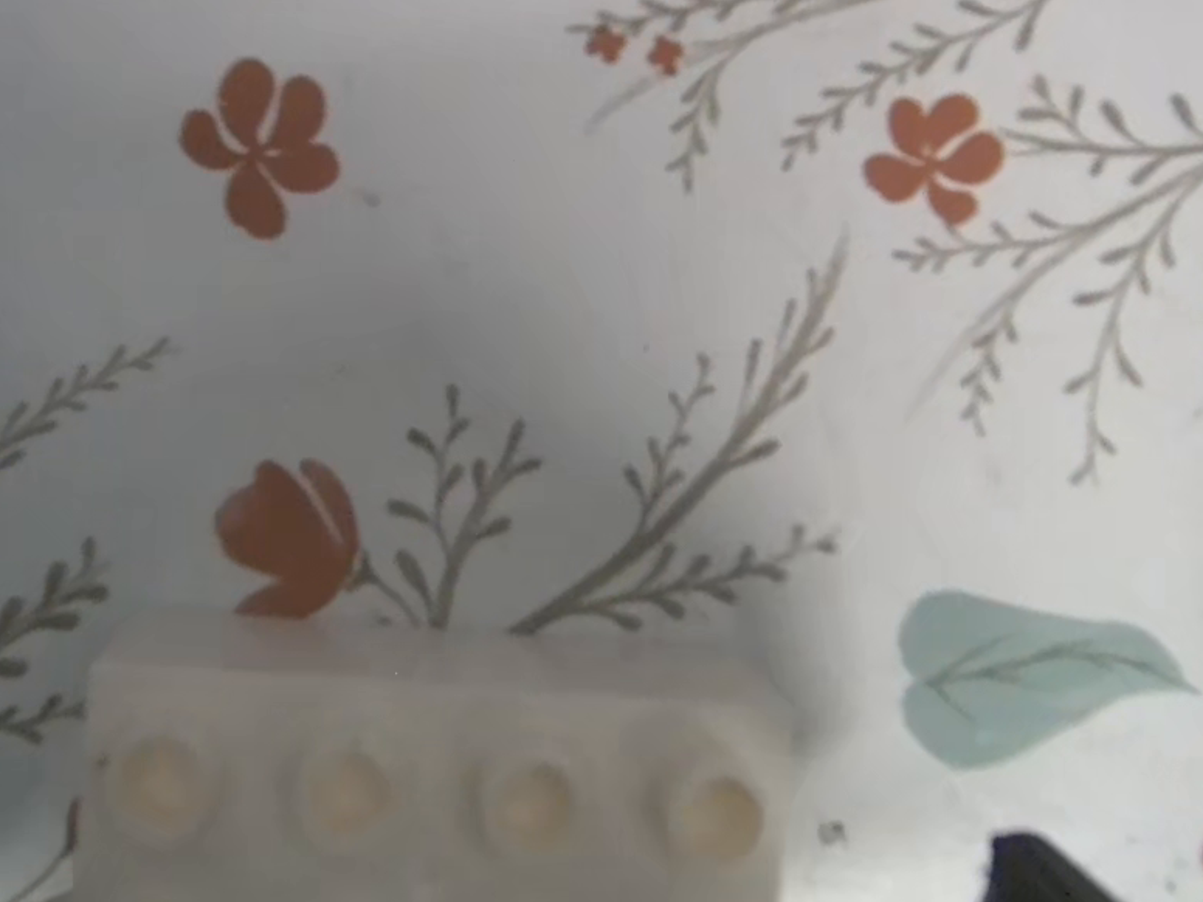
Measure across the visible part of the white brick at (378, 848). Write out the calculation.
Physical span ~ 6.2 cm
Opposite edges: (74, 831), (782, 871)
Span in the image = sqrt((782 - 74)**2 + (871 - 831)**2) = 709 px
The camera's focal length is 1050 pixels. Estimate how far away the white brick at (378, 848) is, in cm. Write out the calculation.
Depth = focal length * physical span / span in the image = 1050 * 6.2 / 709 = 9.2 cm
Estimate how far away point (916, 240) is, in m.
0.116
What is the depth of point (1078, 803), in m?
0.116
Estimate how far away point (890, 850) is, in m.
0.115
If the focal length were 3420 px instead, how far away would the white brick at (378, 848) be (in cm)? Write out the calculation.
Depth = focal length * physical span / span in the image = 3420 * 6.2 / 709 = 29.9 cm
